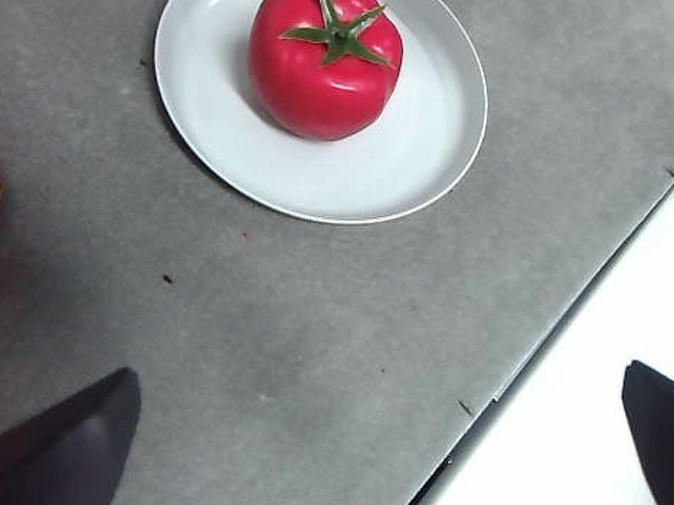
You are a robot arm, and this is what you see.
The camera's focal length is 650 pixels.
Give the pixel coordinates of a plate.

202,66

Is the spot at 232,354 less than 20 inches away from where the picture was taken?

yes

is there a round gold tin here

no

